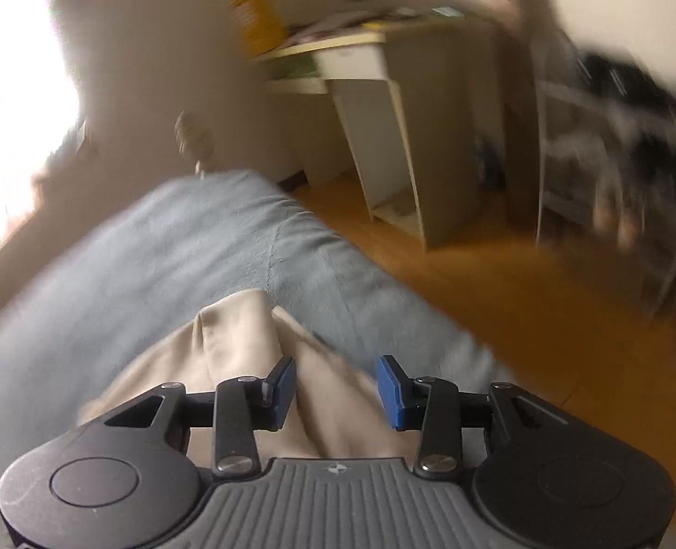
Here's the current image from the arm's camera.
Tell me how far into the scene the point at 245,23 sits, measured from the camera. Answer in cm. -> 99.9 cm.
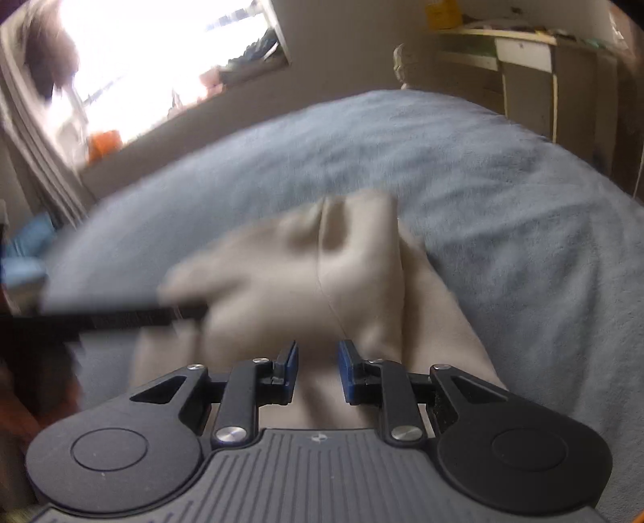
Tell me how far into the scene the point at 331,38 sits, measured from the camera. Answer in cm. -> 107.5 cm.
